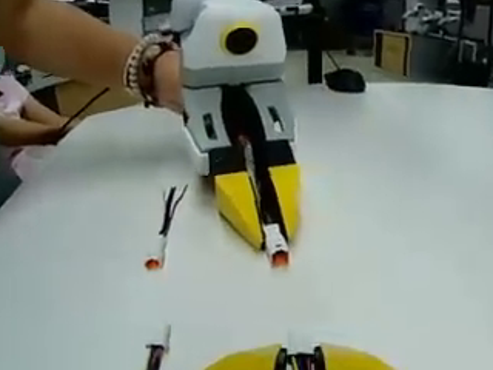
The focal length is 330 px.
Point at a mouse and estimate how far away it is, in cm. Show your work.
Pixel: (341, 80)
Edges: (325, 80), (364, 80)
Size in pixels = 364 − 325 = 39 px
Real size ≈ 7.0 cm
Distance from the camera = focal length × real size ÷ size in pixels = 330 × 7.0 ÷ 39 = 59.2 cm
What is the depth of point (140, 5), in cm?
494.5
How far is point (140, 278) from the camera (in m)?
0.177
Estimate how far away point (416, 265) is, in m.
0.184
